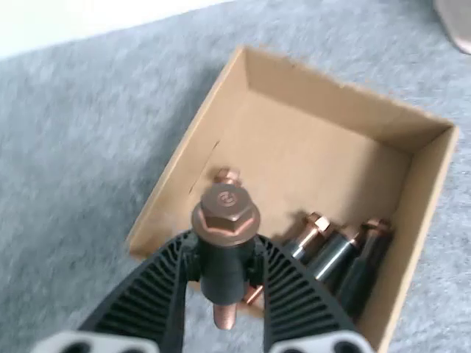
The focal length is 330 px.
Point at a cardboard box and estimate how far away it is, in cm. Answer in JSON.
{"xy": [341, 151], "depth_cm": 25.9}
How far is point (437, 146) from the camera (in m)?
0.22
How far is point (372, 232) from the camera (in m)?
0.22
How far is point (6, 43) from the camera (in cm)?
28.2
